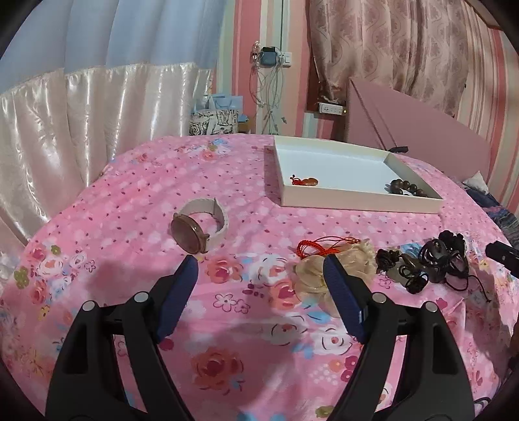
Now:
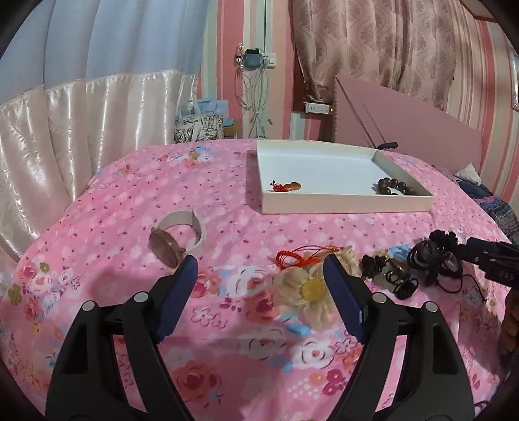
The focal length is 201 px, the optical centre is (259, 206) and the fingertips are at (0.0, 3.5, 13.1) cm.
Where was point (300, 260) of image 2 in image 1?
[321, 249]
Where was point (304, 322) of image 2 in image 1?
[324, 309]
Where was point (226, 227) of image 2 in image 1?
[246, 217]
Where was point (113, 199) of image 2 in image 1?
[129, 185]
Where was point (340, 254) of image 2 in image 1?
[358, 246]
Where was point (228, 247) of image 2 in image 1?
[249, 236]
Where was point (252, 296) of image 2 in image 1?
[274, 283]
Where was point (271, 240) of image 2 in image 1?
[291, 231]
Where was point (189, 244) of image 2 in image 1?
[210, 232]
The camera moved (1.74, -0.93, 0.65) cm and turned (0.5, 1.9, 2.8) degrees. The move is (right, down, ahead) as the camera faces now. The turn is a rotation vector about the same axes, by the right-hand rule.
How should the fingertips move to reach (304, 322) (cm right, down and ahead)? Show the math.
In image 1: (324, 309)
Lens distortion: too large to triangulate
Depth ≈ 14.4 cm
Right of the camera ≈ 3.8 cm
Down from the camera ≈ 9.6 cm
From the fingertips = (right, down, depth) − fingertips = (3.8, 9.6, 14.4) − (0.0, 3.5, 13.1) = (3.8, 6.1, 1.3) cm
If I closed now, would that point be between the fingertips? no
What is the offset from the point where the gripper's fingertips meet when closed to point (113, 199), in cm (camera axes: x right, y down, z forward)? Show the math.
In image 1: (129, 185)
Lens distortion: too large to triangulate
Depth ≈ 25.2 cm
Right of the camera ≈ -22.7 cm
Down from the camera ≈ -1.2 cm
From the fingertips = (right, down, depth) − fingertips = (-22.7, -1.2, 25.2) − (0.0, 3.5, 13.1) = (-22.7, -4.7, 12.1) cm
If I closed now, would that point be between the fingertips? no
